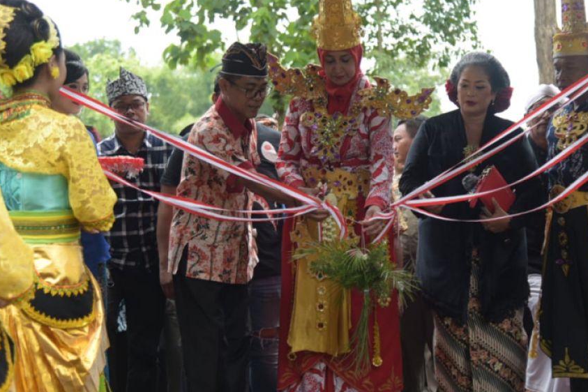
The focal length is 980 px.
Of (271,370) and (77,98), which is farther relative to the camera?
(271,370)

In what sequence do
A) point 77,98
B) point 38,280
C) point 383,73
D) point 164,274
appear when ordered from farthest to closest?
point 383,73, point 164,274, point 77,98, point 38,280

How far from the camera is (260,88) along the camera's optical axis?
562 centimetres

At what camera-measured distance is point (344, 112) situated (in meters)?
5.55

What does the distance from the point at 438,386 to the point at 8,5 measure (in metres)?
3.42

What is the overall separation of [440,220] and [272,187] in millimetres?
1067

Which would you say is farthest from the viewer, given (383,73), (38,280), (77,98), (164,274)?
(383,73)

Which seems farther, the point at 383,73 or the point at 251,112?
the point at 383,73

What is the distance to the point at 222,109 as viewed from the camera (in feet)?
18.5

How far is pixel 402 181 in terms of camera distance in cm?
577

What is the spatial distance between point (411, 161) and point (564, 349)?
1403mm

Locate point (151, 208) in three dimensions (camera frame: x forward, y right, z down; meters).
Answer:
(6.23, -0.90, 0.08)

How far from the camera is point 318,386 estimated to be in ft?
18.2

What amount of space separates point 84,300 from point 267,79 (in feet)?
6.87

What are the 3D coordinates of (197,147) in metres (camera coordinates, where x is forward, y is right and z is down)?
(5.35, -0.53, -0.26)

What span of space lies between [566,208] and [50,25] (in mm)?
3003

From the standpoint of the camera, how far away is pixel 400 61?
56.5 feet

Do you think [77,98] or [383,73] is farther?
[383,73]

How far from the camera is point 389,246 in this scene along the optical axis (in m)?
5.55

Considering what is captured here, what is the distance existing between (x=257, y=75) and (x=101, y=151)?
1328 mm

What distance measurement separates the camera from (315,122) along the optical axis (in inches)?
218

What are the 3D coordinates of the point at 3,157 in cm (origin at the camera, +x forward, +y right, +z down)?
(391, -114, -15)

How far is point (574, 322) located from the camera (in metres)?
5.39
